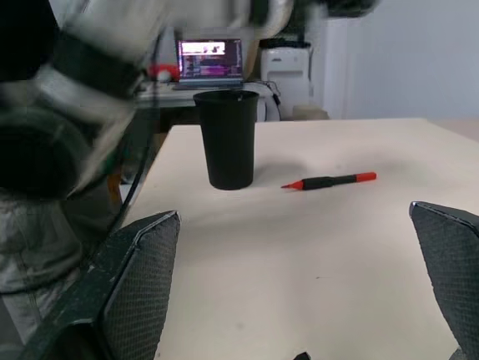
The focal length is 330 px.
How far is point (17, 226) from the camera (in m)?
0.734
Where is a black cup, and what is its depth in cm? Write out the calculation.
Position in the image: (236, 135)
Endpoints: (203, 139), (254, 139)
Apparent size = 254 - 203 = 51 px
Physical size ≈ 6.2 cm
Distance from the camera = focal length * physical size / apparent size = 330 * 6.2 / 51 = 40.1 cm
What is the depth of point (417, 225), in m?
0.095
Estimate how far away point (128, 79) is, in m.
0.251
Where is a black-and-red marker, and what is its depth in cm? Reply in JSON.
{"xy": [318, 183], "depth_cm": 42.0}
